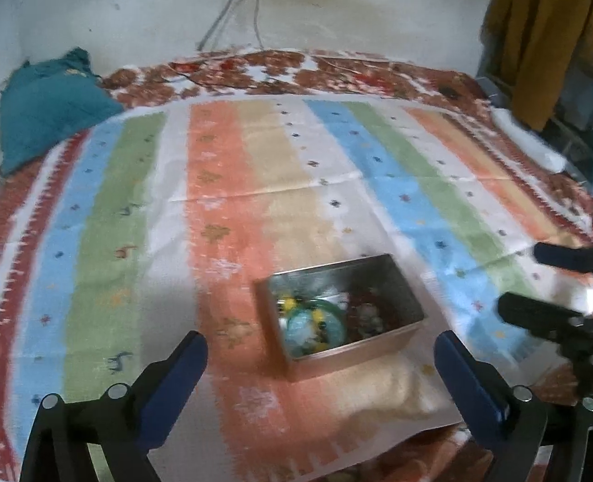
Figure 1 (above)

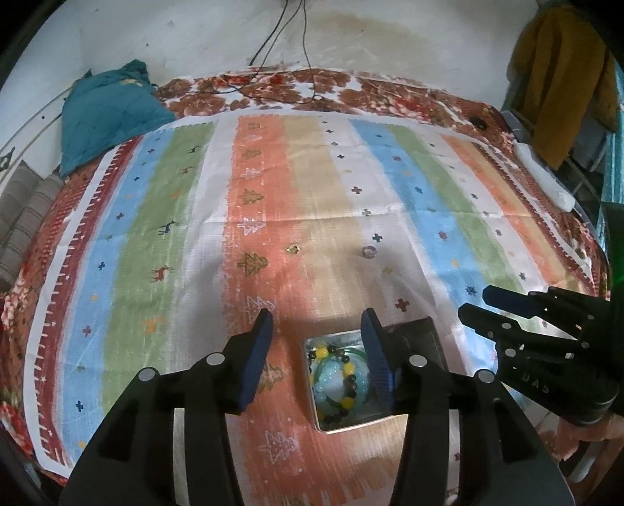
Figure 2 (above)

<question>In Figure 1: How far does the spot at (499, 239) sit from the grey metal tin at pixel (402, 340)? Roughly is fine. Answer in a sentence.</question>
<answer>The real-world distance between the grey metal tin at pixel (402, 340) and the spot at (499, 239) is approximately 14 inches.</answer>
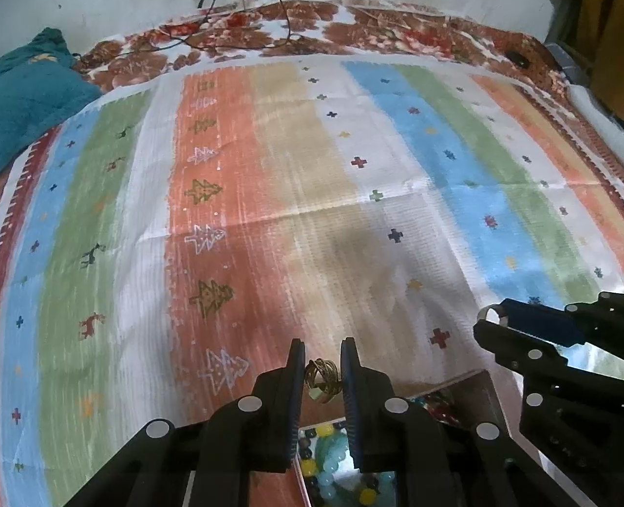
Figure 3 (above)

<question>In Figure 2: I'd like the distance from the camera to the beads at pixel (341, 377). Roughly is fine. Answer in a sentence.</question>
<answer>Measured from the camera, the beads at pixel (341, 377) are 9 inches away.</answer>
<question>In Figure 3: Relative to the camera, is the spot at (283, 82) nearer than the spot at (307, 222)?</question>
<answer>No.</answer>
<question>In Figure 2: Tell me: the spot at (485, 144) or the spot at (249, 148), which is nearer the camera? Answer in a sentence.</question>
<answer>In the depth comparison of the spot at (485, 144) and the spot at (249, 148), the closer one is the spot at (249, 148).</answer>
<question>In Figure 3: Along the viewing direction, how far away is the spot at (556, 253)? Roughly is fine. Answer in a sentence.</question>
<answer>From where the picture was taken, the spot at (556, 253) is about 12 inches away.</answer>
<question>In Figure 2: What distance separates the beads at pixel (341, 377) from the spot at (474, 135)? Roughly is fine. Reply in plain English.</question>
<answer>Straight-line distance, the beads at pixel (341, 377) to the spot at (474, 135): 41 inches.</answer>
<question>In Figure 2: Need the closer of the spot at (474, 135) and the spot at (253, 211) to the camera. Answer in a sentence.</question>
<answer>Measured from the camera, the closer of the spot at (474, 135) and the spot at (253, 211) is the spot at (253, 211).</answer>
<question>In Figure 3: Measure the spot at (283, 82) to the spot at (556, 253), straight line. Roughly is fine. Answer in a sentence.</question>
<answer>Taking depth into account, the spot at (283, 82) and the spot at (556, 253) are 20 inches apart.</answer>
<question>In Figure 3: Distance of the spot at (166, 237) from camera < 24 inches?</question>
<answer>Yes.</answer>
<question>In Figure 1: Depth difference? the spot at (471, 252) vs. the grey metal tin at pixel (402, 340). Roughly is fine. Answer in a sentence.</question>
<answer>Measured from the camera, the spot at (471, 252) sits behind the grey metal tin at pixel (402, 340) by 6 inches.</answer>
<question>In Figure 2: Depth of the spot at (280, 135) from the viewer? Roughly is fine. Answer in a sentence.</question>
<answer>Measured from the camera, the spot at (280, 135) is 20 inches away.</answer>
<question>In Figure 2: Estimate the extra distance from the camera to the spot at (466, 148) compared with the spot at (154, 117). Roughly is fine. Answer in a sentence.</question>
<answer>Compared with the spot at (154, 117), the spot at (466, 148) is farther from the lens by 7 inches.</answer>
